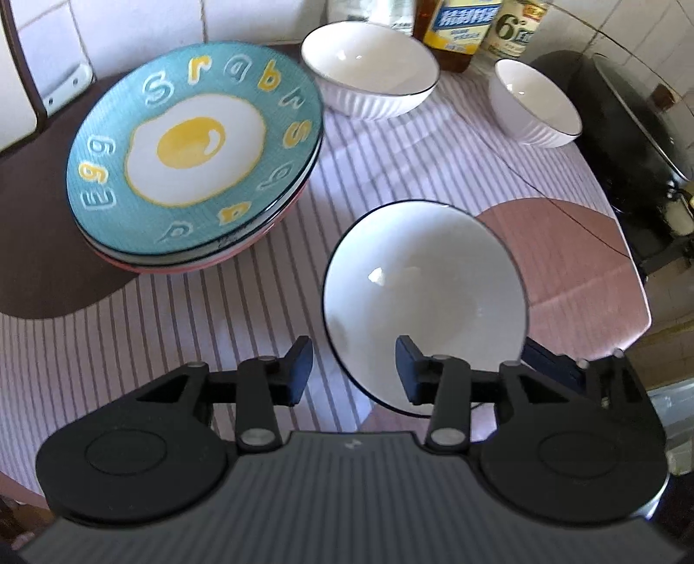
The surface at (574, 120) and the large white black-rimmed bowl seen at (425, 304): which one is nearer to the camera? large white black-rimmed bowl seen at (425, 304)
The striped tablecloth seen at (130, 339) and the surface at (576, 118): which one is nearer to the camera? striped tablecloth seen at (130, 339)
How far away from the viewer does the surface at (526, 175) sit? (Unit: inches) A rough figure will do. 12
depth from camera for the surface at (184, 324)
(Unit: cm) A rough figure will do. 20
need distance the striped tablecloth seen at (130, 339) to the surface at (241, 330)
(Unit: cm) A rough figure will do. 8
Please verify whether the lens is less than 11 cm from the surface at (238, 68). No
